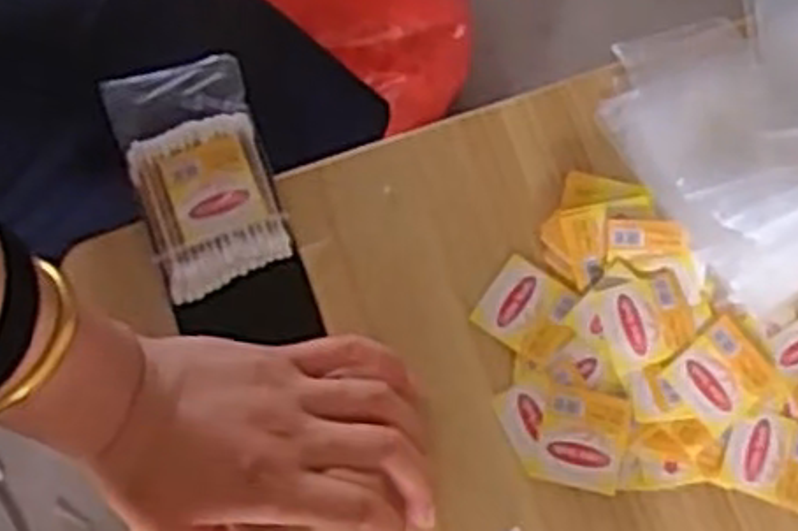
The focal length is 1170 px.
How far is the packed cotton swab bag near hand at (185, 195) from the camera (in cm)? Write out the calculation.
Edges: (163, 69), (234, 281)
Actual span ≈ 10.6 cm
Apparent span = √((234 − 163)² + (281 − 69)²) = 224 px
Distance = focal length × actual span / apparent span = 1170 × 10.6 / 224 = 55.4 cm
